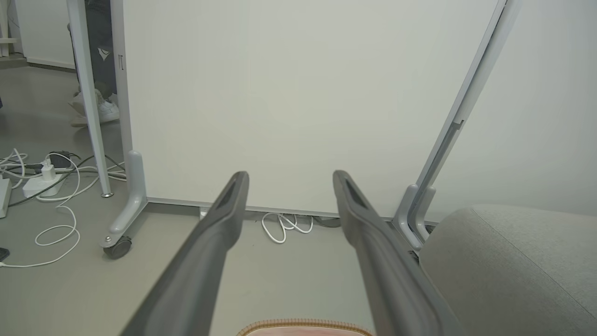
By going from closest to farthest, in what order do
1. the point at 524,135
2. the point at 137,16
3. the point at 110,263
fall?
the point at 137,16 < the point at 110,263 < the point at 524,135

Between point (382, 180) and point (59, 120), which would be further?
point (59, 120)

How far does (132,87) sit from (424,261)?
3.103 feet

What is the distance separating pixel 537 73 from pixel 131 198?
137.2 centimetres

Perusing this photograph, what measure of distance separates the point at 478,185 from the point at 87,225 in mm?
1410

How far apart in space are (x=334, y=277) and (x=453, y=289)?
1.046 feet

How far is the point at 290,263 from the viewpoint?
0.722 m

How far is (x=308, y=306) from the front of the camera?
0.605 meters

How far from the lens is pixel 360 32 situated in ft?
1.972

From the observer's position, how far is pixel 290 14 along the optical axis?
1.852 feet

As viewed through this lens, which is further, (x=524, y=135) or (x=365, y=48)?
(x=524, y=135)

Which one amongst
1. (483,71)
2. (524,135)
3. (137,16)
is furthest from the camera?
(524,135)

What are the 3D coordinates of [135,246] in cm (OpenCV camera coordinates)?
(-48.6, 25.7, 66.4)

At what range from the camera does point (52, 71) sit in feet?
7.178

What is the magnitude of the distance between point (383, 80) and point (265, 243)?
0.643 m

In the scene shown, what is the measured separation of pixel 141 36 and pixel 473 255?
3.110 feet

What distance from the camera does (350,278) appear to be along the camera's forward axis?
710mm

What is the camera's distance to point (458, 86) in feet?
2.287

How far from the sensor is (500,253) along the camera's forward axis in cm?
45.4

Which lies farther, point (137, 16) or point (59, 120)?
point (59, 120)

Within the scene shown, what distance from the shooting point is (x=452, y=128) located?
2.508 ft

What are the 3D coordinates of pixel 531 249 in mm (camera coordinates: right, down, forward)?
(465, 178, 427)

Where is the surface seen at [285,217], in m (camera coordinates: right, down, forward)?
(-0.050, 0.226, 0.911)
